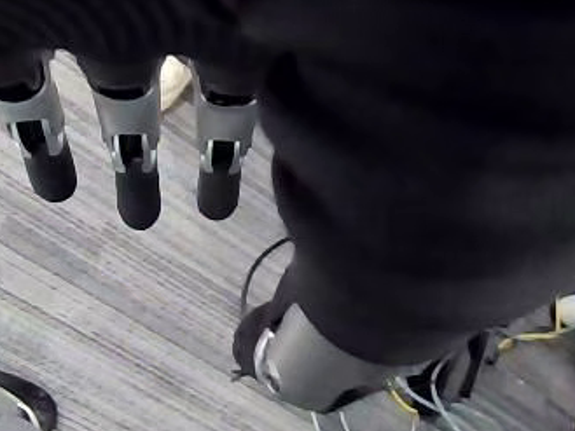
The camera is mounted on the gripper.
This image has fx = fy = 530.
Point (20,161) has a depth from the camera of 23.2 in.
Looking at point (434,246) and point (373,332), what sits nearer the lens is point (434,246).
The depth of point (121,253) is 24.1 in.
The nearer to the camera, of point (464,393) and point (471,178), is point (471,178).
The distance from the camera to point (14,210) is 22.3 in.
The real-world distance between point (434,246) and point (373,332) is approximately 1.5 in.
